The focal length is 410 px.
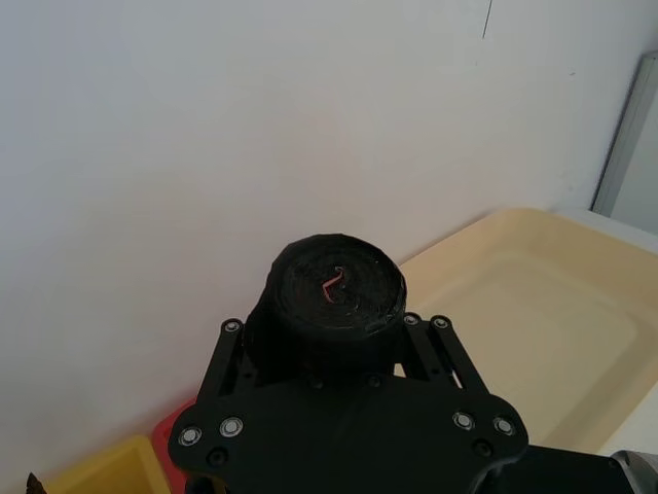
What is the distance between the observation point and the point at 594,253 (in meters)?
0.52

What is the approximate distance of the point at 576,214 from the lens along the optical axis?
0.68 metres

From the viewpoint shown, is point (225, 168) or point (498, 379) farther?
point (498, 379)

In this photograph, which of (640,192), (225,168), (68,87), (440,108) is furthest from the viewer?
(640,192)

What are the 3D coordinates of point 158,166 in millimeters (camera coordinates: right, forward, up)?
(-119, 283, 58)

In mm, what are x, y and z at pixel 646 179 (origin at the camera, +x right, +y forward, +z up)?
(567, 714, 123)

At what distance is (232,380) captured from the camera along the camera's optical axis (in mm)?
143

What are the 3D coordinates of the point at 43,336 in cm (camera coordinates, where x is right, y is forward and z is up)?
(-19.8, 27.9, -6.1)

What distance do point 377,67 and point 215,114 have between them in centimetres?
16.0

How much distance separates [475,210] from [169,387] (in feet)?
1.50

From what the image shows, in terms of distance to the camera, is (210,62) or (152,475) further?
(152,475)

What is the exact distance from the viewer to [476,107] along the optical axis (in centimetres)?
47.9

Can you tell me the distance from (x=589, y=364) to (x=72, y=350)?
0.51m

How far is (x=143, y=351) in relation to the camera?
334 mm

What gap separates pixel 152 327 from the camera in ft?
1.09

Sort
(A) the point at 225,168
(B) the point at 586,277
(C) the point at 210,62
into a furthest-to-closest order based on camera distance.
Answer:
(B) the point at 586,277, (A) the point at 225,168, (C) the point at 210,62

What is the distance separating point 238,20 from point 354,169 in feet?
0.58

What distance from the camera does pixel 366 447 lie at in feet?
0.34

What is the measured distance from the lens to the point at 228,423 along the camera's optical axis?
0.11 metres

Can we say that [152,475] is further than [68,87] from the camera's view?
Yes

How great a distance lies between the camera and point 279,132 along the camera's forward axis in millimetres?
332

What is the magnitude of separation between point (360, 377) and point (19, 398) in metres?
0.29

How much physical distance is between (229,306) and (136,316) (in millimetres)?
83
